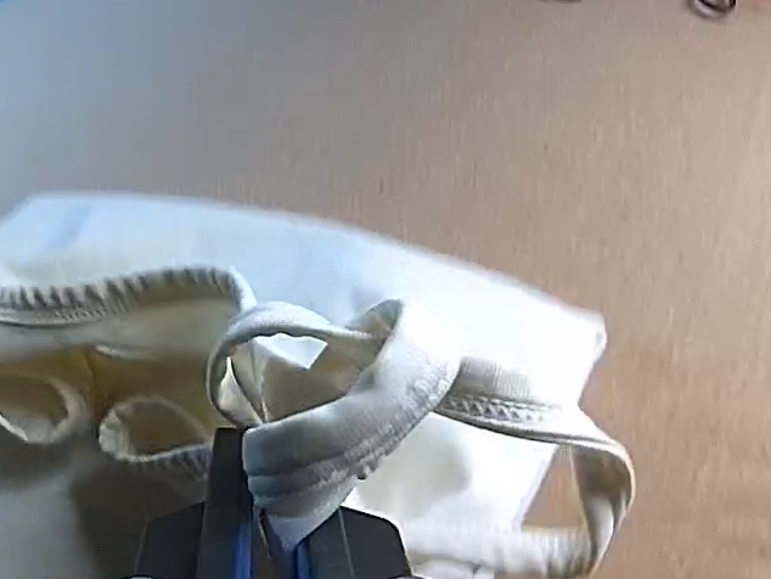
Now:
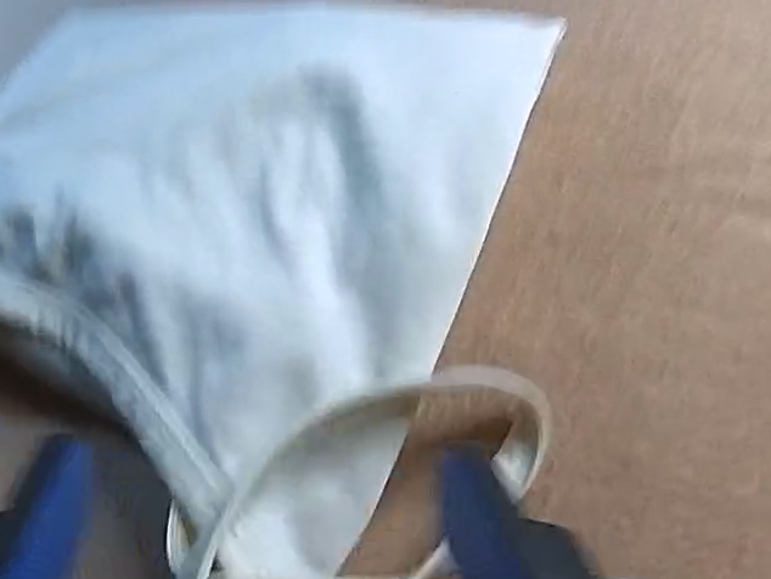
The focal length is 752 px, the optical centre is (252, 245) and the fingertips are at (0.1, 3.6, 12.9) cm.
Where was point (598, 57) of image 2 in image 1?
[634, 364]
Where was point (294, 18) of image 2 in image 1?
[320, 246]
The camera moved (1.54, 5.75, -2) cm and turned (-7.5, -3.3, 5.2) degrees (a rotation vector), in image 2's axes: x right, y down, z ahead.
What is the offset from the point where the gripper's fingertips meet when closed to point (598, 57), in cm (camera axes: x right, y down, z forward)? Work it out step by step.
In image 1: (634, 364)
Lens distortion: too large to triangulate
Depth by eye ≈ 21.5 cm
Right of the camera ≈ 11.0 cm
Down from the camera ≈ -5.9 cm
From the fingertips = (right, down, depth) - fingertips = (11.0, -5.9, 21.5) - (0.1, 3.6, 12.9) = (10.9, -9.5, 8.6) cm
Is that point where the fingertips would close? no
